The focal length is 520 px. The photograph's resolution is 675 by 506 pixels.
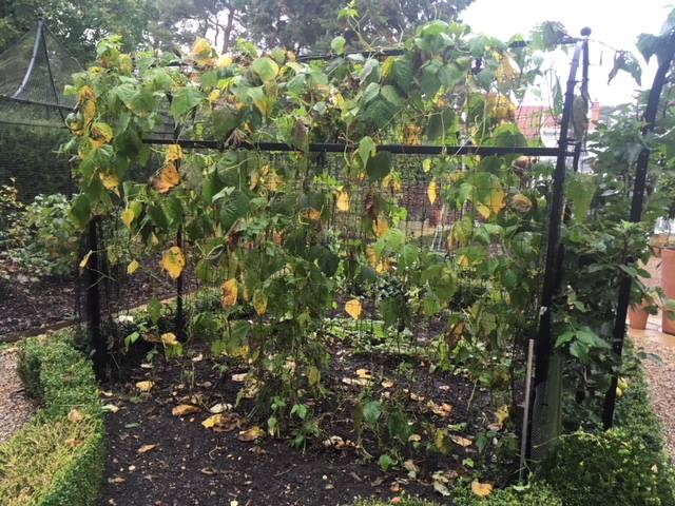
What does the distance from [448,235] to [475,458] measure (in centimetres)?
115

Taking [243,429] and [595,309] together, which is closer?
[595,309]

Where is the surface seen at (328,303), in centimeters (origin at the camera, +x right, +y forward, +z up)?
(-4, 259, -25)

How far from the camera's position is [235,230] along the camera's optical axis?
7.68 ft

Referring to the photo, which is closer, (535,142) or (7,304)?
(535,142)

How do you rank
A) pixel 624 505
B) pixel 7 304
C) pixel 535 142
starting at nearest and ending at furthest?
pixel 624 505, pixel 535 142, pixel 7 304

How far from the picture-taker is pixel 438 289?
7.19 feet

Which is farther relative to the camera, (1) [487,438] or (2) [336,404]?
(2) [336,404]

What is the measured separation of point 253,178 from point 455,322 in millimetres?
1143

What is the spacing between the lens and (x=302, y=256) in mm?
2463

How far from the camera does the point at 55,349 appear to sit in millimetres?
3297

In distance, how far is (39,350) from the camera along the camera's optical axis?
329cm

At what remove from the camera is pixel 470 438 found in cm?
276

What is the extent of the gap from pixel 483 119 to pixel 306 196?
32.8 inches

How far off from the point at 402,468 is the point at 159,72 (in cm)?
222

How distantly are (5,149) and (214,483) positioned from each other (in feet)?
17.8

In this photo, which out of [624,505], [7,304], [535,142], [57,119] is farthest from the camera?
[57,119]

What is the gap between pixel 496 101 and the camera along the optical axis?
83.7 inches

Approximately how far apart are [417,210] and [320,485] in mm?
2227

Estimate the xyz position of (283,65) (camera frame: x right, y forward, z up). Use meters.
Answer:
(-0.26, 2.46, 0.88)

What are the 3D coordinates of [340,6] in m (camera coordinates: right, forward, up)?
(0.08, 16.06, 7.59)

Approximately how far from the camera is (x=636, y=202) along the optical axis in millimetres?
2250

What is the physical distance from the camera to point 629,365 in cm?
248
